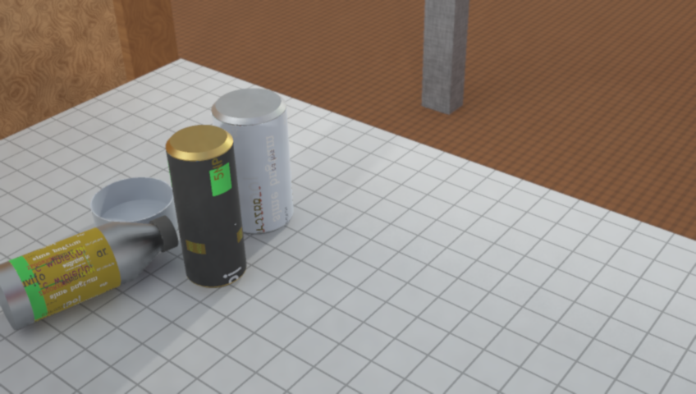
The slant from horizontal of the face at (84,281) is 79 deg.
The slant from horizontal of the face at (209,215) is 90 deg.
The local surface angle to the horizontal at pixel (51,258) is 18 deg.
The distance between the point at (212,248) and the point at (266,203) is 9 cm.
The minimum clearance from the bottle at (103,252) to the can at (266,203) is 6 cm.
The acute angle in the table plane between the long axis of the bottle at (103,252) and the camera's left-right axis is 37 deg.
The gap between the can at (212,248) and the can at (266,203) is 3 cm.
